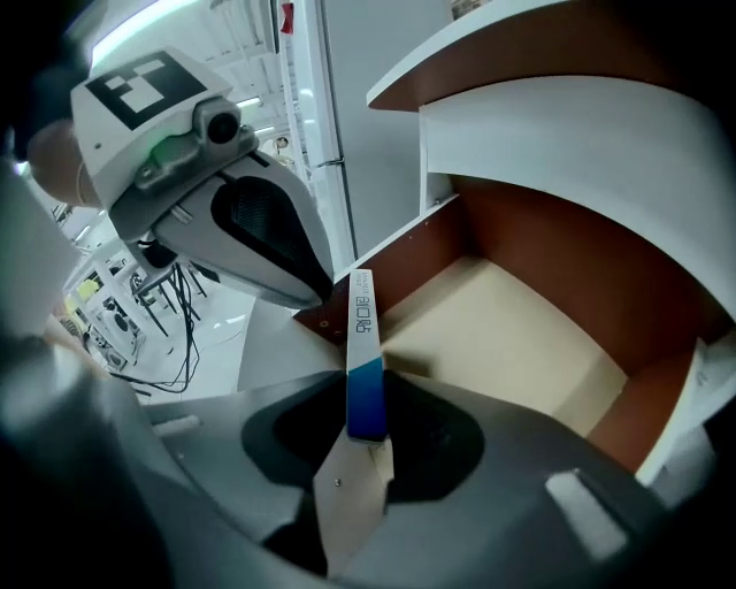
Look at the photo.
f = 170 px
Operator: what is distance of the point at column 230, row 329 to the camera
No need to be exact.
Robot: 950 millimeters
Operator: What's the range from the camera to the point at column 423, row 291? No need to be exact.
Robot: 267 millimeters
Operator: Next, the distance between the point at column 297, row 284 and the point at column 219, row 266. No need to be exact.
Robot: 44 millimeters
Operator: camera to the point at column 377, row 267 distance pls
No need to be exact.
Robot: 225 millimeters
